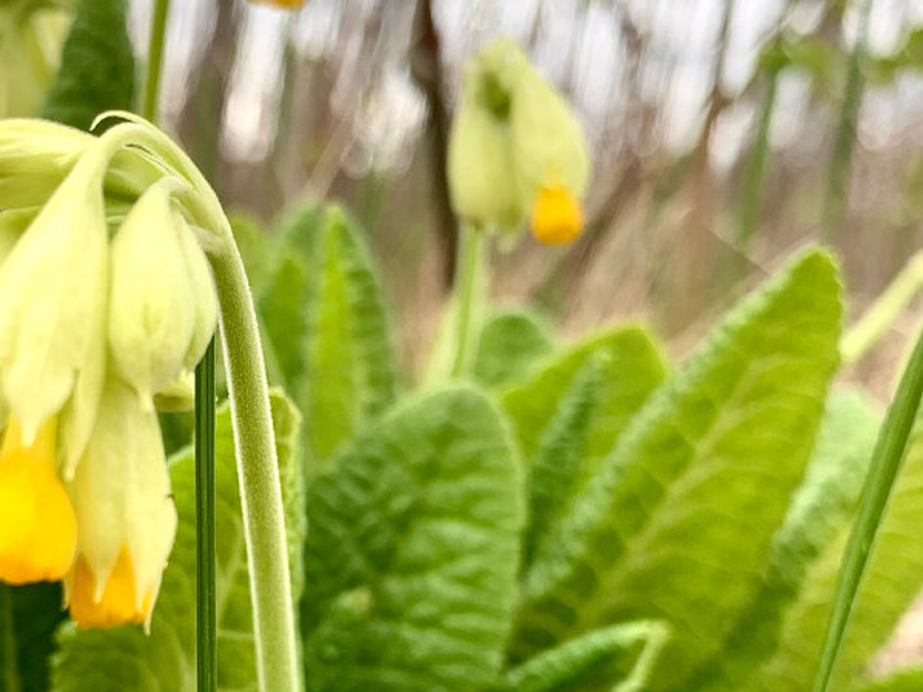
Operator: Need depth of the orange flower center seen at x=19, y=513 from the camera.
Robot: 17cm
